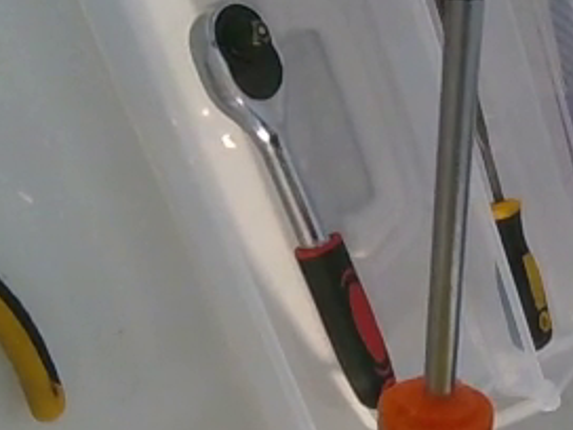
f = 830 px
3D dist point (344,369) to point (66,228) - 113 mm.
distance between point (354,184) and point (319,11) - 87 mm.
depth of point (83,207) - 323 mm.
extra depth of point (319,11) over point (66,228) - 110 mm.
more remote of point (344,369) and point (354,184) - Point (354,184).
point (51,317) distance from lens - 308 mm.
